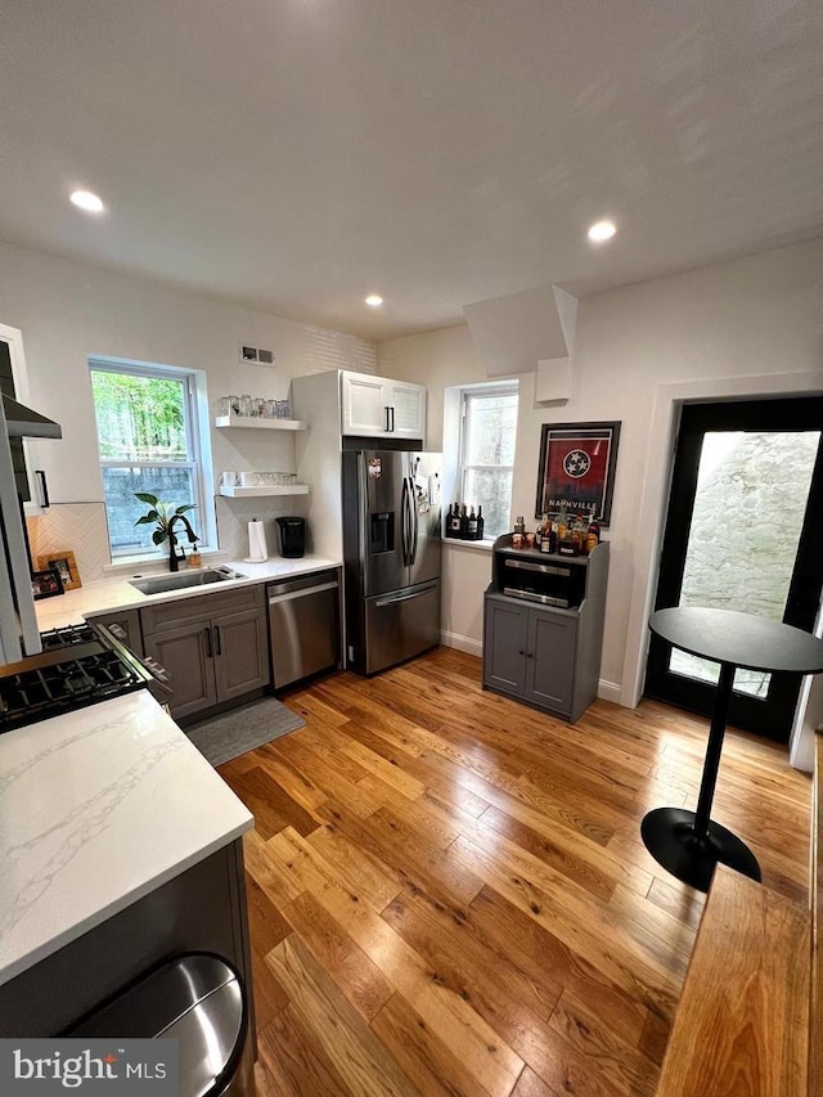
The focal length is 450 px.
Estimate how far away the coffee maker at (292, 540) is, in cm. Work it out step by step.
Edge pixels: (290, 516), (290, 559)
Actual span ≈ 34.7 cm
Span in the image = 559 − 516 = 43 px
Depth = focal length × actual span / span in the image = 450 × 34.7 / 43 = 363.1 cm
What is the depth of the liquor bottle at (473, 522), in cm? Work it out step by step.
Edge pixels: (472, 506), (472, 541)
Actual span ≈ 30.2 cm
Span in the image = 541 − 506 = 35 px
Depth = focal length × actual span / span in the image = 450 × 30.2 / 35 = 388.3 cm
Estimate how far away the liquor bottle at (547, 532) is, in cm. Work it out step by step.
Edge pixels: (549, 515), (548, 553)
Actual span ≈ 25.7 cm
Span in the image = √((549 − 548)² + (553 − 515)²) = 38 px
Depth = focal length × actual span / span in the image = 450 × 25.7 / 38 = 304.3 cm
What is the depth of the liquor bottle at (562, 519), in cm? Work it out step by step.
Edge pixels: (561, 498), (562, 543)
Actual span ≈ 31.1 cm
Span in the image = √((562 − 561)² + (543 − 498)²) = 45 px
Depth = focal length × actual span / span in the image = 450 × 31.1 / 45 = 311.0 cm
